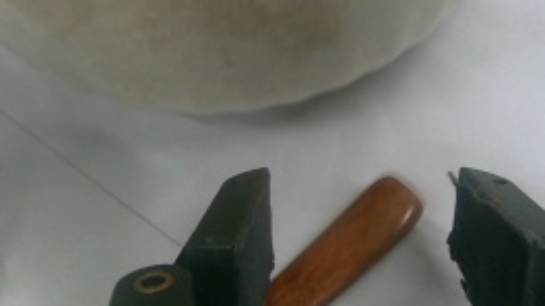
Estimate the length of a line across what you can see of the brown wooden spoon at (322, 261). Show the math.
Actual size: about 1.4 cm
Opposite edges: (307, 246), (346, 286)
Size in pixels = sqrt((346 - 307)^2 + (286 - 246)^2) = 56 px
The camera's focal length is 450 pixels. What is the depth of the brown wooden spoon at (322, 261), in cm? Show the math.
Distance from the camera = focal length * actual size / size in pixels = 450 * 1.4 / 56 = 11.2 cm
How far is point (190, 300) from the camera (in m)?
0.06
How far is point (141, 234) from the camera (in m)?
0.13
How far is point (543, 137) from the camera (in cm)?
13.1
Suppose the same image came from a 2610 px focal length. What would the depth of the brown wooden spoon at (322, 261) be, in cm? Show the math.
Distance from the camera = focal length * actual size / size in pixels = 2610 * 1.4 / 56 = 65.2 cm
